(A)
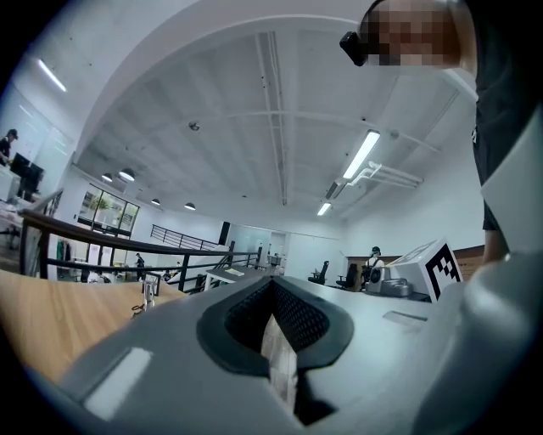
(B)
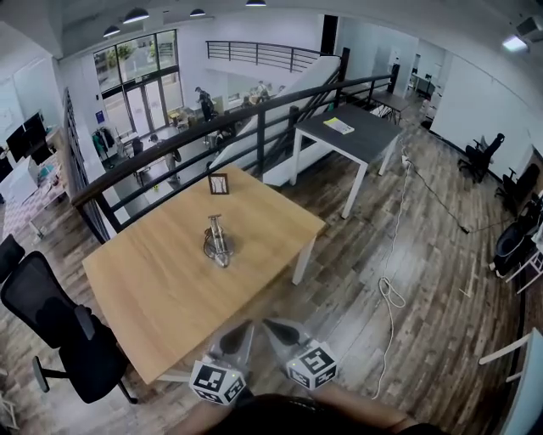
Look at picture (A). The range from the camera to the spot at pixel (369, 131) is 1.30 metres.
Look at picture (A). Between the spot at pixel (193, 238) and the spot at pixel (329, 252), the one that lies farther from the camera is the spot at pixel (193, 238).
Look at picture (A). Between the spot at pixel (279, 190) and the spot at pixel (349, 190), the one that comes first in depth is the spot at pixel (349, 190).
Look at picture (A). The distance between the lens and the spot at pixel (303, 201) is 5.31 metres.
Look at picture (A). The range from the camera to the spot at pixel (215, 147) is 3.19 metres.
